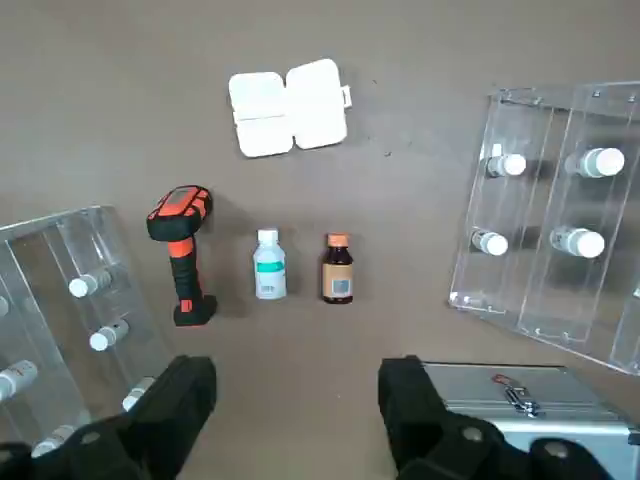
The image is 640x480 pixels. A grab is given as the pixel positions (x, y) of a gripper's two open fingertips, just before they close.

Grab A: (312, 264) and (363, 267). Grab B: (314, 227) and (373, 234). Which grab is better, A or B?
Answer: A

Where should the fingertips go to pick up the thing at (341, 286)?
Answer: [[317, 266], [359, 266]]

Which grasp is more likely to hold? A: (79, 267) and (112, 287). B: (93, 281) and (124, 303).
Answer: A

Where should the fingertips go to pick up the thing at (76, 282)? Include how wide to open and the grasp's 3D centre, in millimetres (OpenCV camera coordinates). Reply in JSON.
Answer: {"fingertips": [[84, 266], [100, 296]], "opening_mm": 49, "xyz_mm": [-345, 57, 575]}

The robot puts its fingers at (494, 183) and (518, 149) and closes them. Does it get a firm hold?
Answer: Yes

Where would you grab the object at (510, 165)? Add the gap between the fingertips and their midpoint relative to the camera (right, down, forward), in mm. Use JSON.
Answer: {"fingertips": [[504, 147], [504, 183]], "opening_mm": 48, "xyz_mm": [247, -107, 523]}

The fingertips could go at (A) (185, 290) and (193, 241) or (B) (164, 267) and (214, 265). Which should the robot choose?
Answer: B

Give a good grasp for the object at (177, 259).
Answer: [[164, 256], [203, 253]]

